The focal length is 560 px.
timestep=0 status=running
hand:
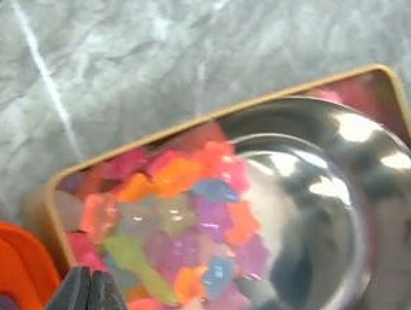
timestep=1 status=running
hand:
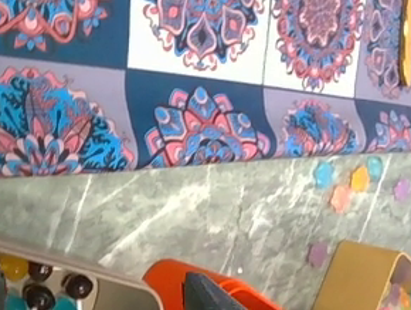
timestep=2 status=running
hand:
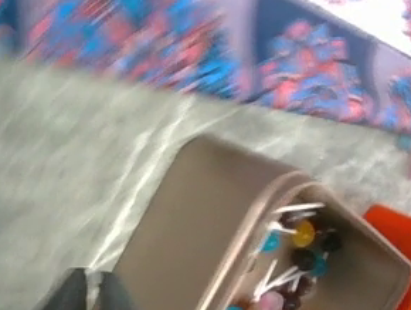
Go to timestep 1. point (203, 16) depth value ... 34 centimeters
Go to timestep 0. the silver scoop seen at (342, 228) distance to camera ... 28 centimeters
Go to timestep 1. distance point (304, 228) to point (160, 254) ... 15 centimeters
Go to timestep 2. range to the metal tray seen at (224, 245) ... 24 centimeters
